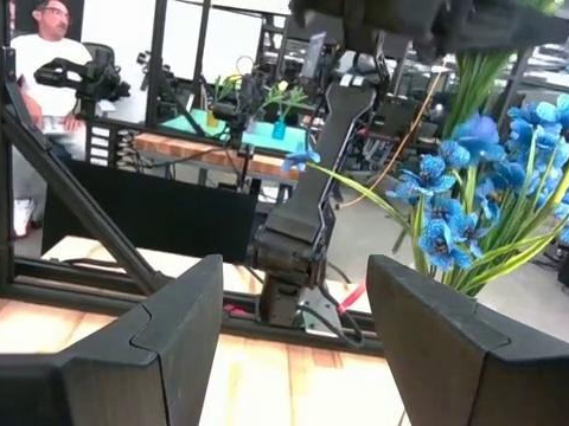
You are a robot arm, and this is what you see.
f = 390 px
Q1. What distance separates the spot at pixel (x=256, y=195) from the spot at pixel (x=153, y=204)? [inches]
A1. 15.3 inches

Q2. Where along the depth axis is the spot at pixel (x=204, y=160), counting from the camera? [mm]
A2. 1465 millimeters

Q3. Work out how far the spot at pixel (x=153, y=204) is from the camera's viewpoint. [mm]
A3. 1417 millimeters

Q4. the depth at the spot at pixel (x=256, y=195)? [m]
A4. 1.400 meters

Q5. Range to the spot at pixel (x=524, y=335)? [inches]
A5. 2.5 inches

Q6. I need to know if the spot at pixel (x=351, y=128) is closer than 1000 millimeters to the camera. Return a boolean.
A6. True

